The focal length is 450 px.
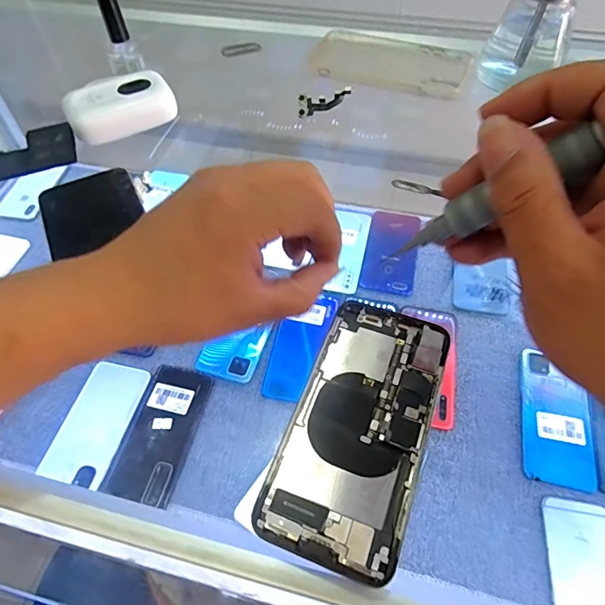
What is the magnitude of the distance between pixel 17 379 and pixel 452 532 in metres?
0.423

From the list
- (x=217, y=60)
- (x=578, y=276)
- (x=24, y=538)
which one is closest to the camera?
(x=578, y=276)

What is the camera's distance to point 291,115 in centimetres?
91.4

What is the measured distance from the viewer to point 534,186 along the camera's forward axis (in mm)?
163

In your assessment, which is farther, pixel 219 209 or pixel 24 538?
pixel 24 538

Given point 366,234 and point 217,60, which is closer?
point 366,234

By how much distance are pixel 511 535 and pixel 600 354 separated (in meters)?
0.380

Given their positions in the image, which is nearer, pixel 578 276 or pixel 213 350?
pixel 578 276

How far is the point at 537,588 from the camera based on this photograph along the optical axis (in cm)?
42.5

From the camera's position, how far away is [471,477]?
48.7 centimetres

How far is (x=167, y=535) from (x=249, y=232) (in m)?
0.154

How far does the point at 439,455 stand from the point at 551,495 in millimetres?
116

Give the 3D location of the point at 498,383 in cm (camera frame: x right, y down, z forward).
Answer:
(23.8, 9.9, 54.7)

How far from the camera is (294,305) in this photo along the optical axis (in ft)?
0.806

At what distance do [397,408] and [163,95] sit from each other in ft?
1.073

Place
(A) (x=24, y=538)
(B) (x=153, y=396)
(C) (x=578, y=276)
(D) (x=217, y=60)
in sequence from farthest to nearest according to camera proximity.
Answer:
(A) (x=24, y=538)
(D) (x=217, y=60)
(B) (x=153, y=396)
(C) (x=578, y=276)

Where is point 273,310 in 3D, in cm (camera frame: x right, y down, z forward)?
(-1.6, 0.4, 24.1)

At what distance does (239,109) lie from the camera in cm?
90.8

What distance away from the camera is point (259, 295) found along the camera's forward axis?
23.0 centimetres

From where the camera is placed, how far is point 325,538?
8.30 inches

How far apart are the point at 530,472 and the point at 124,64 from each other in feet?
1.919

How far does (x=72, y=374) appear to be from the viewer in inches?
21.92

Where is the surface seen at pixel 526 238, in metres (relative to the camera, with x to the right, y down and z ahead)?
(0.083, -0.024, 0.167)
